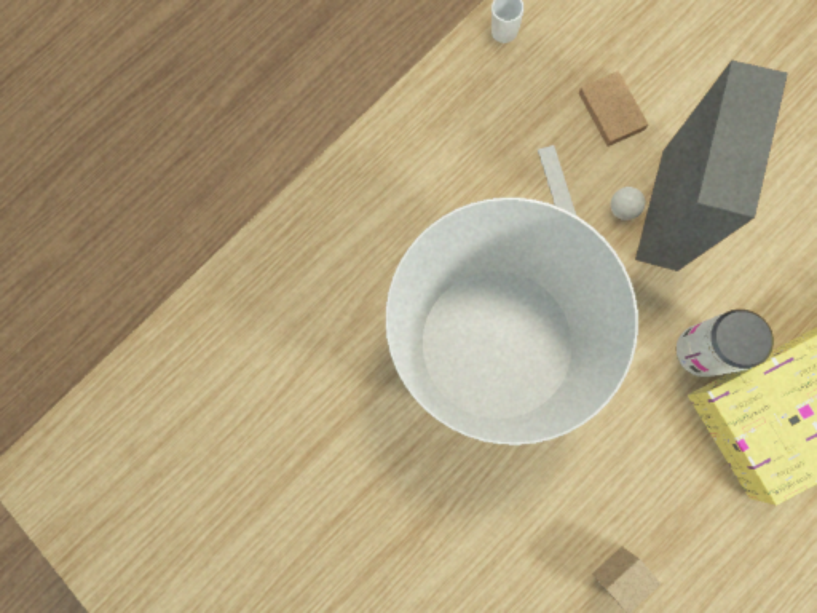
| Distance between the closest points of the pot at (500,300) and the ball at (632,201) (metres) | 0.123 meters |
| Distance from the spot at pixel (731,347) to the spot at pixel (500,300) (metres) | 0.278 meters |
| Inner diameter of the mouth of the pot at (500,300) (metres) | 0.241 meters |
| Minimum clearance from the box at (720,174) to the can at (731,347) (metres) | 0.073 meters |
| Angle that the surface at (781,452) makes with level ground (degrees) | 0° |
